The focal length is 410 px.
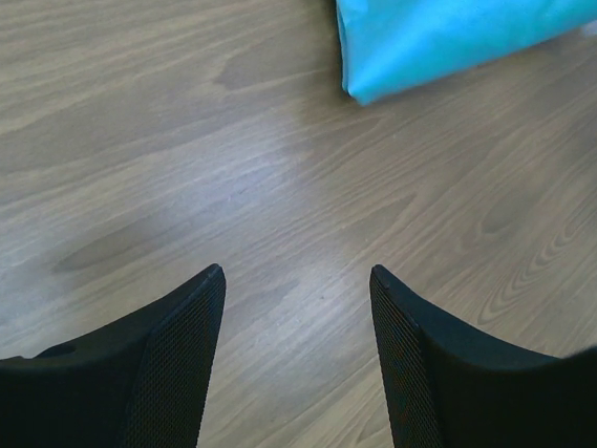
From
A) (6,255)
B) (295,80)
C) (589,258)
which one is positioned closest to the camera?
(6,255)

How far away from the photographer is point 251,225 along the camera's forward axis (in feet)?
0.942

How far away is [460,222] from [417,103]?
11.7 cm

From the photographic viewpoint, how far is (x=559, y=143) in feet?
1.517

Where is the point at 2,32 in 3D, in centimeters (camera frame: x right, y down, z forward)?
(-16.6, -10.8, 23.3)

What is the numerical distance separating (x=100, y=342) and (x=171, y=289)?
0.185 meters

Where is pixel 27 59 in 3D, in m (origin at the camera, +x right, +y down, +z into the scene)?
(-0.155, -0.094, 0.237)

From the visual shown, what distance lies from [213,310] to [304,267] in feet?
0.567

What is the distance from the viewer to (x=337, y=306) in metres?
0.311

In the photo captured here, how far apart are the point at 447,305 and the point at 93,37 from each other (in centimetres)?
33.6

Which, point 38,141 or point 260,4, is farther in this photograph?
point 260,4

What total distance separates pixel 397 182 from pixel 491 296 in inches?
5.94

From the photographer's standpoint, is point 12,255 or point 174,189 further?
point 174,189

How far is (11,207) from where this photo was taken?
227 mm

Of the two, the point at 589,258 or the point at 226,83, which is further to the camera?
the point at 589,258

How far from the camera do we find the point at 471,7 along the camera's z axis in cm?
24.9

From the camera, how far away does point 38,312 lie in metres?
0.228

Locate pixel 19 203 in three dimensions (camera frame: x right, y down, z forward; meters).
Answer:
(-0.153, -0.012, 0.229)

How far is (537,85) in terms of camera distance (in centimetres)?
45.5

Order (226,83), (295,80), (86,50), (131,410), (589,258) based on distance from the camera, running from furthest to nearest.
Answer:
1. (589,258)
2. (295,80)
3. (226,83)
4. (86,50)
5. (131,410)

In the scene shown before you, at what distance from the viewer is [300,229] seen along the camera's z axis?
0.304 metres

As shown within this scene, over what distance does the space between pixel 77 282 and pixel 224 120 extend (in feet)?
0.453

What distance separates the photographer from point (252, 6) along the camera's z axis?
30.4 cm
